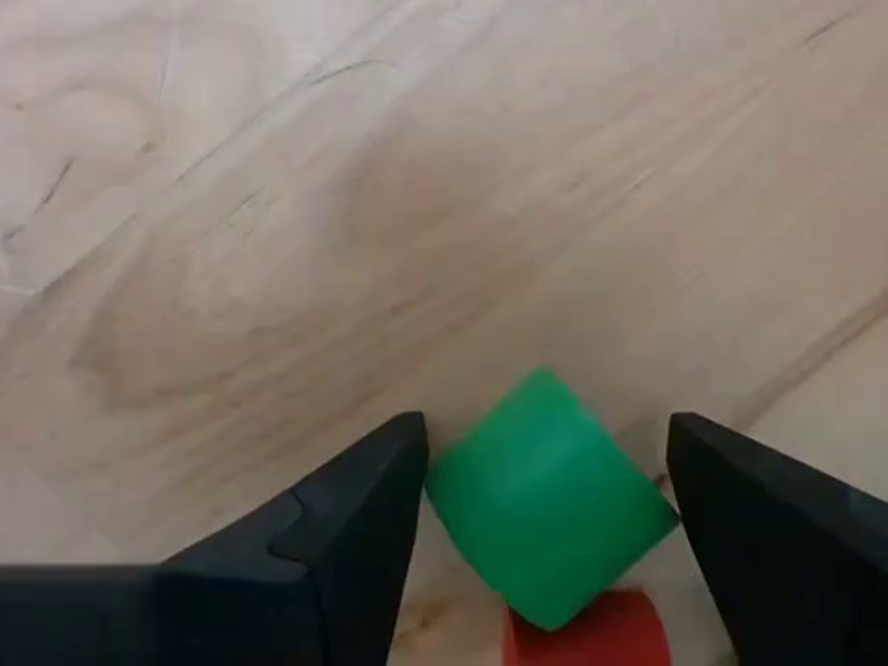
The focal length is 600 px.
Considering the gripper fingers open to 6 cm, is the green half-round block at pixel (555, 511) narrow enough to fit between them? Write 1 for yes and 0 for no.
1

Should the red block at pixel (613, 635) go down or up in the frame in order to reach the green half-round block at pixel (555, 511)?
up

